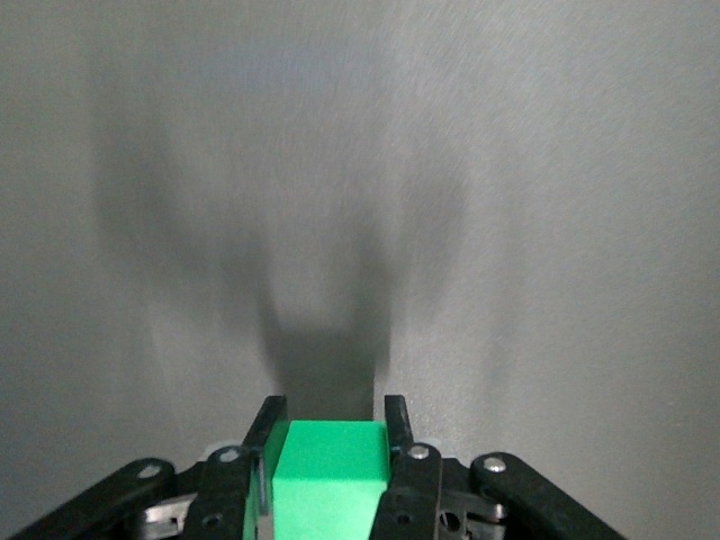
Judging from the image, how far is the spot at pixel x=267, y=503 from the green cube near x=326, y=473? Report lengths in millimetres.
Approximately 21 mm.

Judging from the image, how far is the spot at pixel x=338, y=28 from the spot at pixel x=532, y=459? Report lengths in millimetres.
Approximately 192 mm.

Judging from the image, how far is the spot at pixel x=196, y=142 from the spot at pixel x=645, y=126? Report lengths in millimetres.
Approximately 169 mm.

Judging from the image, how far is the spot at pixel x=68, y=244 from the spot at pixel x=680, y=311? Report lengths in millimetres.
Approximately 248 mm.

what depth is the green cube near x=326, y=473 at
Report lengths in millimetres.
Approximately 122 mm.

Along the viewing direction, how far away is the spot at pixel x=645, y=126? Report lengths in millimetres.
Approximately 162 mm.

